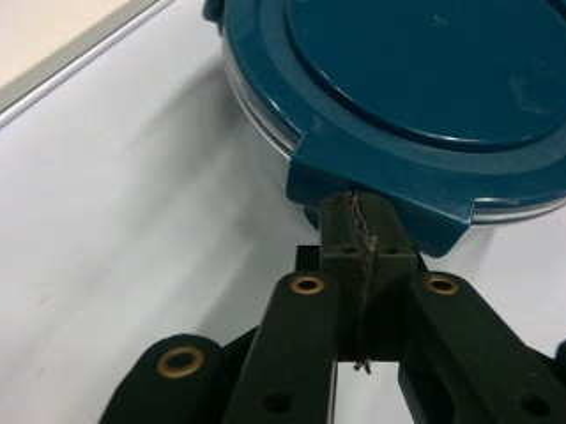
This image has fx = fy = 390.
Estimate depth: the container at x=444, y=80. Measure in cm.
It's 10.5 cm away.
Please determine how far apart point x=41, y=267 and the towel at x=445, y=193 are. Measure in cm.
I'd need a view that shows the towel, and this one doesn't.
